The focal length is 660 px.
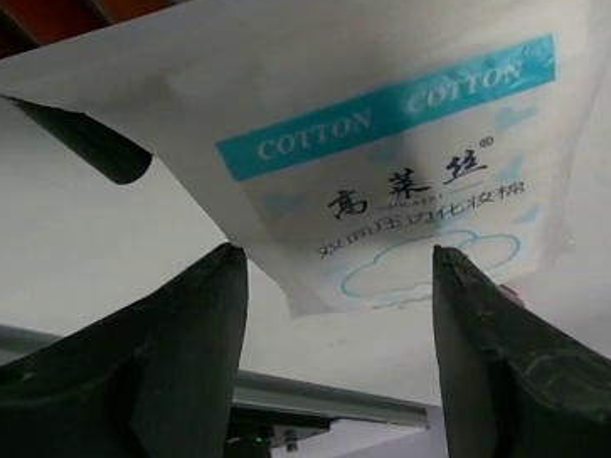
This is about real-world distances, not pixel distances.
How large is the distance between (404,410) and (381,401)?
7.5cm

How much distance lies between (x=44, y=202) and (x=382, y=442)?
616 mm

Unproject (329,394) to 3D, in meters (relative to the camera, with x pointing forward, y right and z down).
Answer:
(0.489, 0.018, 0.120)

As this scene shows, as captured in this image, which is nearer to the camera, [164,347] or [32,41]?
[164,347]

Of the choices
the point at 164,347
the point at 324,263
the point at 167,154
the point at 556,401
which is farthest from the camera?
the point at 324,263

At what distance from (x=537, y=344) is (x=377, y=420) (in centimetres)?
53.6

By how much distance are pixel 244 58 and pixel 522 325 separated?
0.190 feet

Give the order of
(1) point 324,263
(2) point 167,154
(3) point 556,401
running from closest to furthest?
1. (3) point 556,401
2. (2) point 167,154
3. (1) point 324,263

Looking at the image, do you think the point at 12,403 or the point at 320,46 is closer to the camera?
the point at 12,403

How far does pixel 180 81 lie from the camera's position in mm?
105

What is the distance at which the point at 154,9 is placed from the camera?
0.123 m

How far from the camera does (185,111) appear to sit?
0.363 ft

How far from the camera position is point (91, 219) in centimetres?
20.3

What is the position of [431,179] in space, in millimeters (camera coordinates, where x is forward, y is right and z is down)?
(132, 26, -10)

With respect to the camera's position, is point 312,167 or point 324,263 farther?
point 324,263

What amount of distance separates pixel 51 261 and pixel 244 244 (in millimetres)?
105

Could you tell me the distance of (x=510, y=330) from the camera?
91 mm

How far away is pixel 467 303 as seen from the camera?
103mm

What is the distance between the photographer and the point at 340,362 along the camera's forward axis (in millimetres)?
409

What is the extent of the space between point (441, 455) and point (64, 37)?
666 millimetres

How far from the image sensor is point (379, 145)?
0.398 feet

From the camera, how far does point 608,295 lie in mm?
383

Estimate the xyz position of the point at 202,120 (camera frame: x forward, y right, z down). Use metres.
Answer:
(0.112, -0.017, -0.018)
